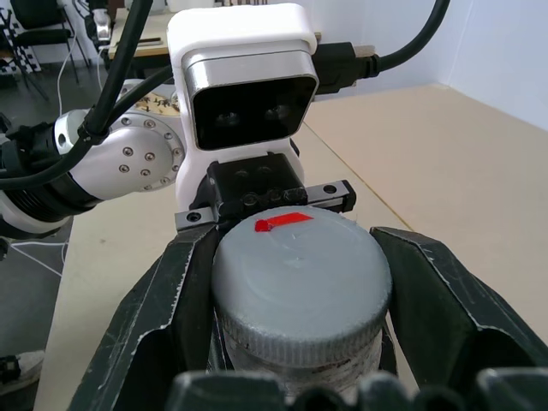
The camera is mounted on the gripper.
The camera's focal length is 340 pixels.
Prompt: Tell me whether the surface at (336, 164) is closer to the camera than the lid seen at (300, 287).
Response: Nope.

